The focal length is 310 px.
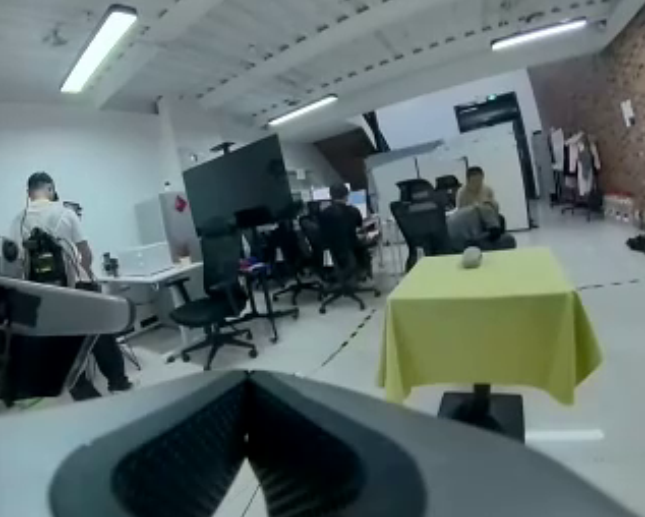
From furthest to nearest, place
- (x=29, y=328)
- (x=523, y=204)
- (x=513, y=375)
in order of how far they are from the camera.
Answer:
(x=523, y=204) > (x=513, y=375) > (x=29, y=328)

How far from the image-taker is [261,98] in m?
4.390

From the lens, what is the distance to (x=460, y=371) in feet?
3.464

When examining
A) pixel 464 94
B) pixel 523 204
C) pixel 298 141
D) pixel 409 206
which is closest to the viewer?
pixel 409 206

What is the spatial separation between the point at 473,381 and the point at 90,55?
285.3 cm

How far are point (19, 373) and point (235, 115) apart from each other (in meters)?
5.179

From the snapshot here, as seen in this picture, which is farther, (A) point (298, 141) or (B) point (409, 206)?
(A) point (298, 141)

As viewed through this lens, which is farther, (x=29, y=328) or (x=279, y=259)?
(x=279, y=259)

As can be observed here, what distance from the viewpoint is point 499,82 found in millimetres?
7163

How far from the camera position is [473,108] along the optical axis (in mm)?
7112

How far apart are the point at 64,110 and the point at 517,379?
13.984 feet

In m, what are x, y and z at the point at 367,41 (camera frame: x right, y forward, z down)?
(0.660, 3.292, -2.638)

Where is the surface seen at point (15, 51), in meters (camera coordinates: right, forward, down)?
(-2.529, 1.405, -1.725)

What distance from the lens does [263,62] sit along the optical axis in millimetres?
3184

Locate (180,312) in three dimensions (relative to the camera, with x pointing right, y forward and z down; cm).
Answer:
(-111.2, 225.5, 45.3)

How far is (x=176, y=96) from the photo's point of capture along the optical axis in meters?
3.512

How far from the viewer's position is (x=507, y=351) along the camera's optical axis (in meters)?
0.957

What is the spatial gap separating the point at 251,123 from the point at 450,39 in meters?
3.381

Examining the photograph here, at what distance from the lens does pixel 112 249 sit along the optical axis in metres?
2.866

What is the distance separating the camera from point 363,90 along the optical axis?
463.7 centimetres

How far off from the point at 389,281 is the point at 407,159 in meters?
2.978

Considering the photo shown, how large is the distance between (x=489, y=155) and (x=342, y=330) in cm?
432.8

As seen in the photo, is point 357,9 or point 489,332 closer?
point 489,332
